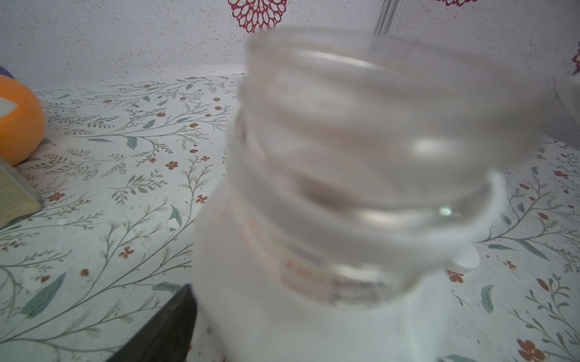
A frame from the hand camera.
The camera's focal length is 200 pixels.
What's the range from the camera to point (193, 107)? It's 398 mm away.
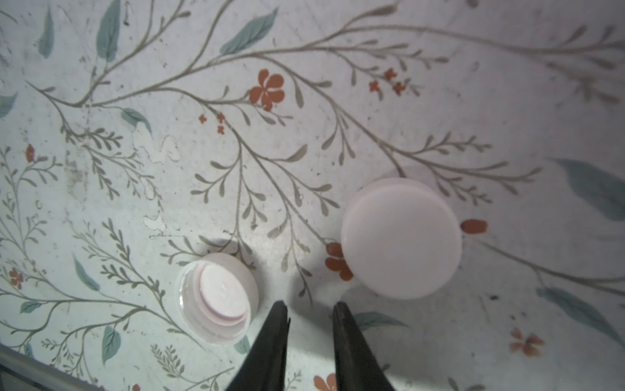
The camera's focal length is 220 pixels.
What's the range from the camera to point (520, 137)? It's 71 mm away.
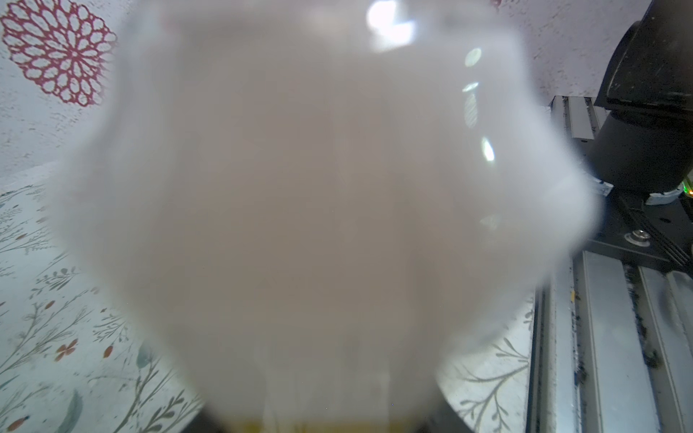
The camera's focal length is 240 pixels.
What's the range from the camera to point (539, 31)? It's 401 mm away.
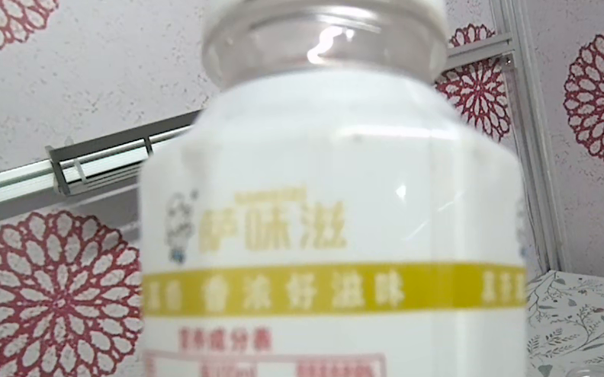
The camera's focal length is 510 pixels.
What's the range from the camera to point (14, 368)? It's 606 mm away.
